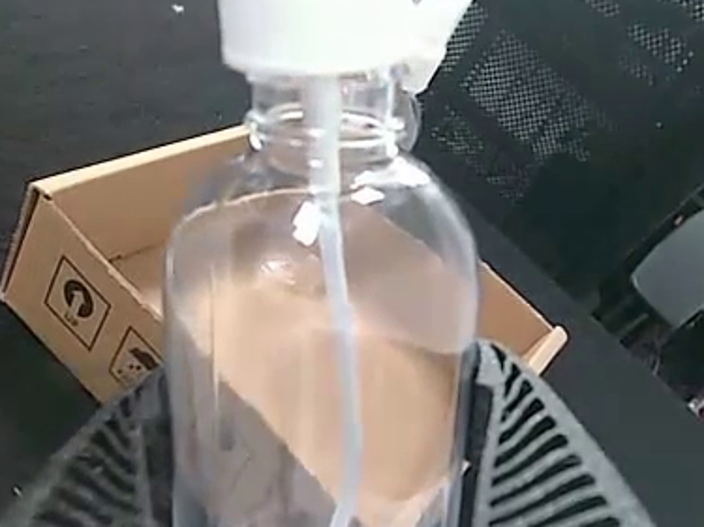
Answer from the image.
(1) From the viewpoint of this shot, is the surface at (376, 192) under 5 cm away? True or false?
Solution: false
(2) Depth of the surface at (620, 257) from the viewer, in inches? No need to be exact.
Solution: 24 in
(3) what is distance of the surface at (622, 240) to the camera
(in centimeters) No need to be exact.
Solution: 60 cm
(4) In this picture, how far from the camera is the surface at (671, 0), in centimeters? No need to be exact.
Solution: 52 cm
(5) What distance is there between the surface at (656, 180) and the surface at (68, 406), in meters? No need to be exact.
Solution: 0.44 m
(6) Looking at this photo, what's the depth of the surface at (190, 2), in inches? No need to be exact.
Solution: 20 in
